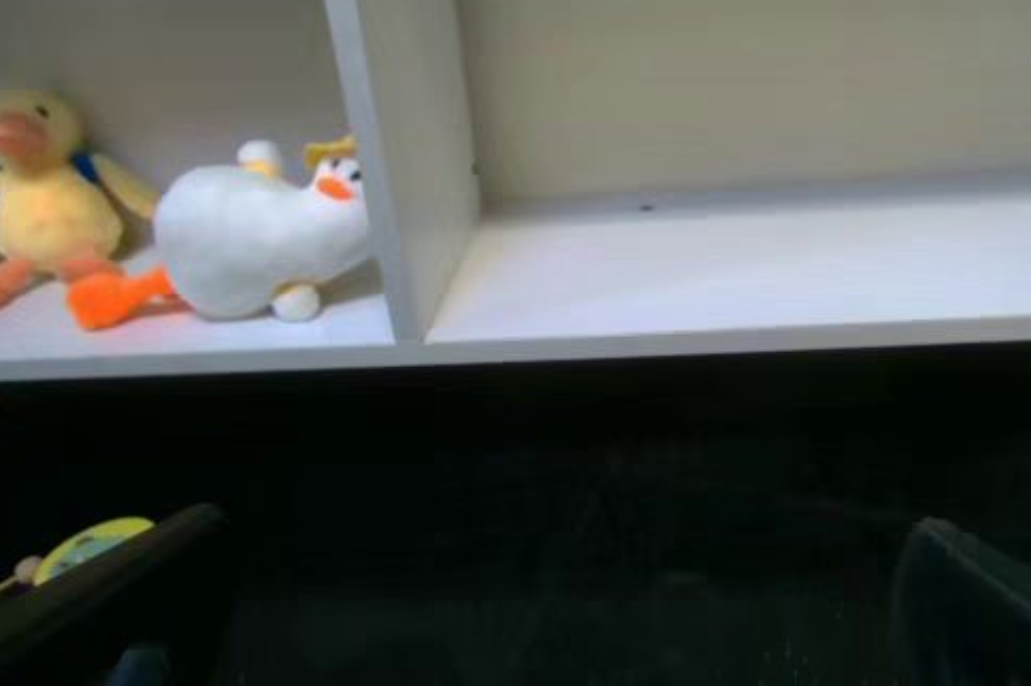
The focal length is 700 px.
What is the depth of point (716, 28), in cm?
42.1
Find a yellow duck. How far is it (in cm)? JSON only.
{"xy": [43, 184], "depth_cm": 40.7}
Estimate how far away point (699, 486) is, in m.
0.347
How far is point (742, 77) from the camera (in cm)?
43.3
